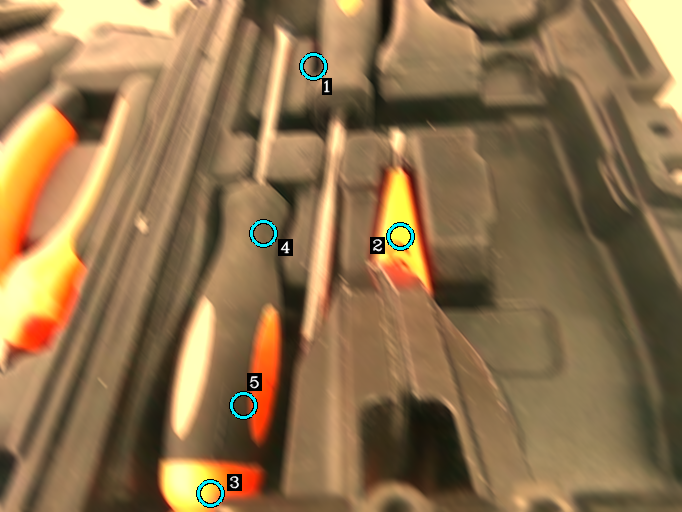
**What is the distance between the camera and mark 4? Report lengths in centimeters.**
11.1 cm

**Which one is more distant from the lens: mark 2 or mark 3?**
Mark 2

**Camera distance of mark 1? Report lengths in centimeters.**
16.0 cm

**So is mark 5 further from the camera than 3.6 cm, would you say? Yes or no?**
Yes

